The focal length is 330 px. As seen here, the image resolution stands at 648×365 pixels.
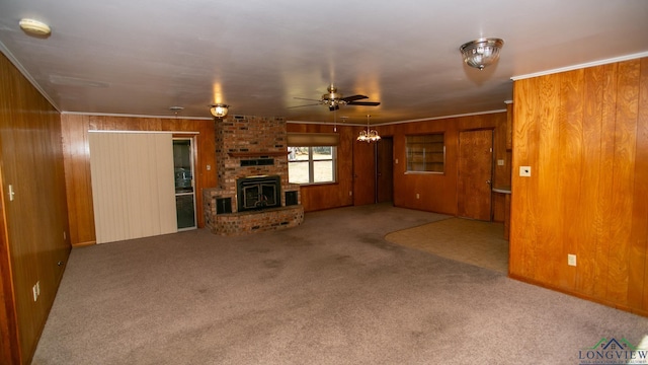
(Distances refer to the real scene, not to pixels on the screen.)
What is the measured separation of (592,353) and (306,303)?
7.74ft

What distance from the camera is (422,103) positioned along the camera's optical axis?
554 cm

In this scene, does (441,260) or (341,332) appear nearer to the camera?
(341,332)

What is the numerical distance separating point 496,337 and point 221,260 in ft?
11.8

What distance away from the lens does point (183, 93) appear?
4.23 meters

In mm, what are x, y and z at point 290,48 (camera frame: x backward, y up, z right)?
(-2512, 1020, -258)

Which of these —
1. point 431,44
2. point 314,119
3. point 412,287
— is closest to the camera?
point 431,44

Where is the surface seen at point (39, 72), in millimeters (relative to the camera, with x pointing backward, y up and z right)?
(-3080, 1025, -2649)

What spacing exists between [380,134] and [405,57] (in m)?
6.57

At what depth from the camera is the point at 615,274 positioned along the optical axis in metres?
3.15

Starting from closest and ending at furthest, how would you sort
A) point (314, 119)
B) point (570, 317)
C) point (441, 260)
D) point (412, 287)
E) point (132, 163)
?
point (570, 317) → point (412, 287) → point (441, 260) → point (132, 163) → point (314, 119)

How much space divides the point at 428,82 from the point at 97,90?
3.93m

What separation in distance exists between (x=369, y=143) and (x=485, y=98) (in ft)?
14.8

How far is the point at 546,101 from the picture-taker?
3.49 m

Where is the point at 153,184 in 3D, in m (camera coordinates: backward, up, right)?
(-6.39, -0.03, -3.30)

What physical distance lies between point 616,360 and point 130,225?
6917 mm

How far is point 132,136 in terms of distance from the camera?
6.13m

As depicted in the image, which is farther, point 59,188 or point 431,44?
point 59,188

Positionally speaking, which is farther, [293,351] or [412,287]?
[412,287]

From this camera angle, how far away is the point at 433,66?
3.15 metres

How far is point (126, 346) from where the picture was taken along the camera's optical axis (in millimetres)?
2666

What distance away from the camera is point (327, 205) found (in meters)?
8.80

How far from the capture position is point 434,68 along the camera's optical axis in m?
3.23
